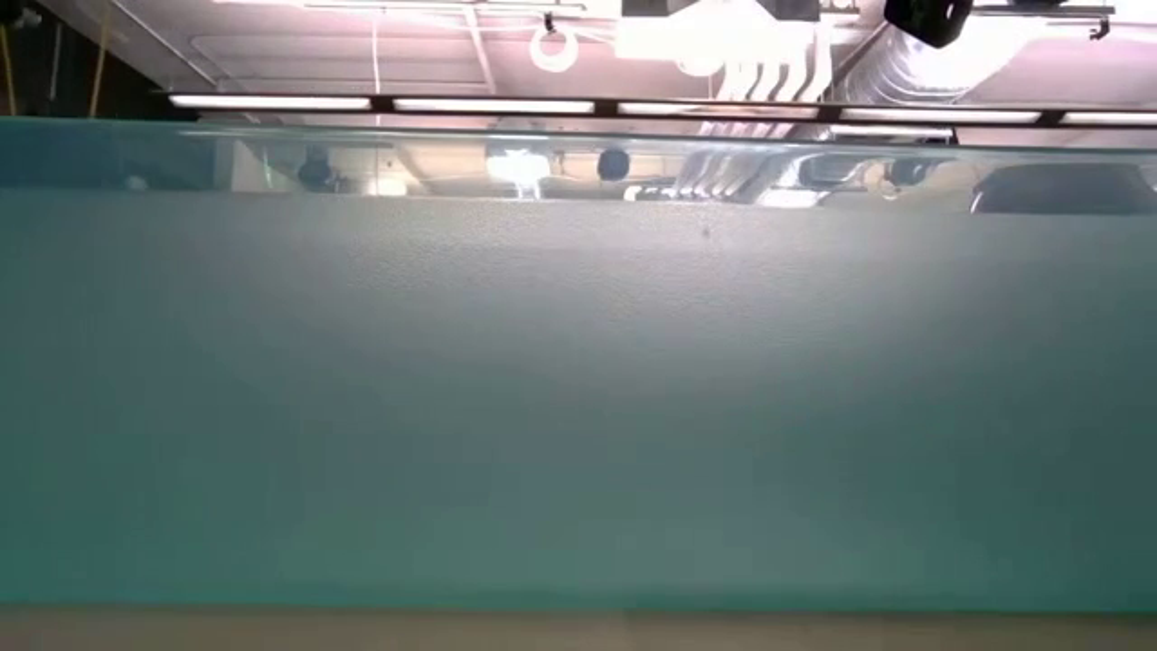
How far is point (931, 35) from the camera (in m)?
0.396
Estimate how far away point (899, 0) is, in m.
0.419
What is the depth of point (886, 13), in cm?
41.8
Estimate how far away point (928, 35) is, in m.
0.397
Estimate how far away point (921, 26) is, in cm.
40.2
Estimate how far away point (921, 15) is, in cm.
40.2
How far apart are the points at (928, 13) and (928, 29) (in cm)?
1.3
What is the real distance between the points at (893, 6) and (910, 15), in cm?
1.7
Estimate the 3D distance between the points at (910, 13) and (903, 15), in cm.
0.5
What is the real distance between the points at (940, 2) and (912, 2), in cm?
2.4
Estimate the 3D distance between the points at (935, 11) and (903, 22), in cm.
2.0
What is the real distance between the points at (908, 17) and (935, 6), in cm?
1.7
